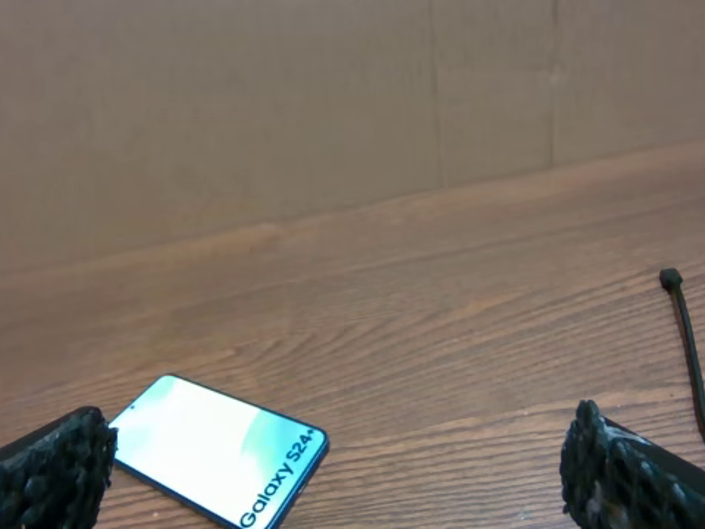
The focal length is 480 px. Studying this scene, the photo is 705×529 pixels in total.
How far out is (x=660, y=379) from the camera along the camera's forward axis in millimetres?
304

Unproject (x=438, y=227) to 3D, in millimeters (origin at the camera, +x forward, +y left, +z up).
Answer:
(537, -96, 42)

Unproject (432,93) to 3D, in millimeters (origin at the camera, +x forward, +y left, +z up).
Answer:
(575, -96, 206)

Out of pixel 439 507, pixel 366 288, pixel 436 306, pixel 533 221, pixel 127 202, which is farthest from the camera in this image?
pixel 127 202

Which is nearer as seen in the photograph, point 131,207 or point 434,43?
point 434,43

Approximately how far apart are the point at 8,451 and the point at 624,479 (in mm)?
99

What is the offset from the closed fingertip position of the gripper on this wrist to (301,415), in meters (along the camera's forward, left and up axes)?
(0.233, 0.033, -0.070)

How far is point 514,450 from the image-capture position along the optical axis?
0.909 ft

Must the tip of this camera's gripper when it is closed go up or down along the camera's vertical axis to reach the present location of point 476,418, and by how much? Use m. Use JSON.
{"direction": "down", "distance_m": 0.063}

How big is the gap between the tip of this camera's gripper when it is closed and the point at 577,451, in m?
0.049

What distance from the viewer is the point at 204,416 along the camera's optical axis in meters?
0.328

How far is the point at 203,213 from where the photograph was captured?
2.021 ft

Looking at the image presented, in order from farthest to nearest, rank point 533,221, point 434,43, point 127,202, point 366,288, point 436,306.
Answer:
point 127,202 > point 434,43 > point 533,221 > point 366,288 > point 436,306

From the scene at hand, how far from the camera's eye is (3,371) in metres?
0.432

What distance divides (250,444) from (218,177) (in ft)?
1.265

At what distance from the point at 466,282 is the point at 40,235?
0.541 meters

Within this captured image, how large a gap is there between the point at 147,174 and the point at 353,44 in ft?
0.962

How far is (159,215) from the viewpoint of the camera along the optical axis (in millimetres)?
612

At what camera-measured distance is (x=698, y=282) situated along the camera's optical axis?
0.380m

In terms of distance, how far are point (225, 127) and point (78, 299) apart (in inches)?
10.23

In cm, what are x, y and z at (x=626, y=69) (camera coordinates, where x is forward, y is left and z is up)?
(58.4, -33.5, 23.8)

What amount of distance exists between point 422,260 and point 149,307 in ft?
0.932

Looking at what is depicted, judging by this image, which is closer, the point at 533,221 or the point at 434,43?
the point at 533,221

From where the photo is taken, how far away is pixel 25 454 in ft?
0.232

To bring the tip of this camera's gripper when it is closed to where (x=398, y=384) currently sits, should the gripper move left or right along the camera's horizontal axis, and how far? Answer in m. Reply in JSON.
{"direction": "right", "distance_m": 0.035}

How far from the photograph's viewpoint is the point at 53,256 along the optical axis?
24.58 inches

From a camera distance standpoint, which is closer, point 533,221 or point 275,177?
point 533,221
